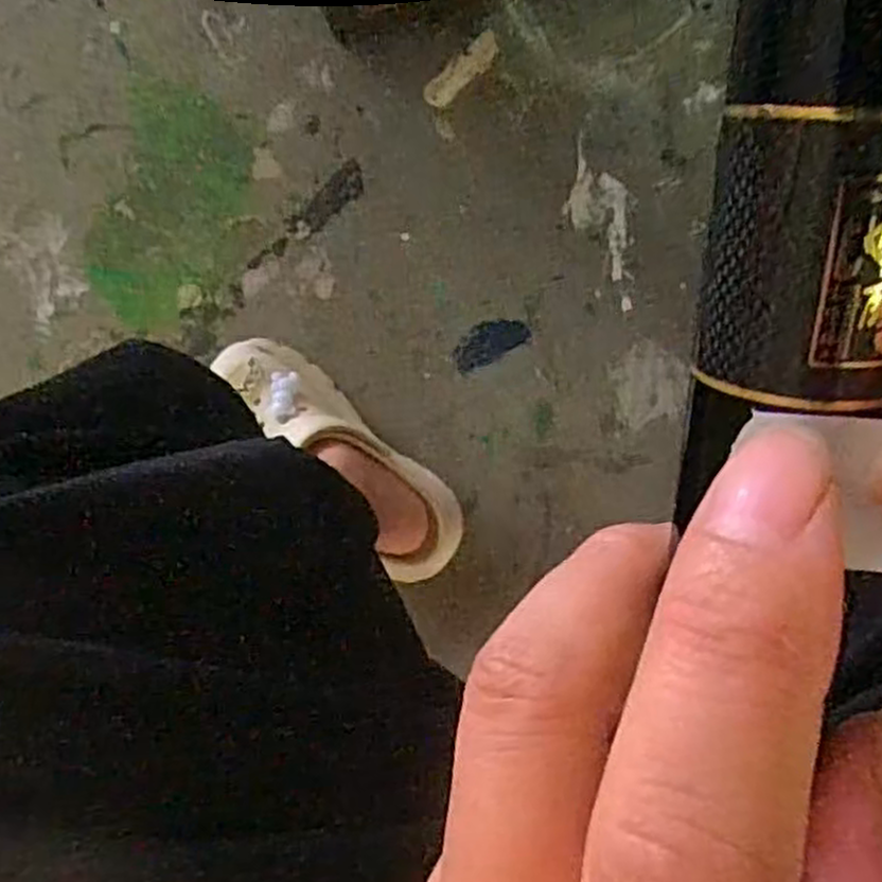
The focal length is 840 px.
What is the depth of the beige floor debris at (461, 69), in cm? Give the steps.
Edge pixels: (427, 103), (496, 40)
True span: about 8.6 cm
Span in the image = sqrt((496 - 427)^2 + (103 - 40)^2) = 93 px
Depth = focal length * true span / span in the image = 840 * 8.6 / 93 = 77.7 cm
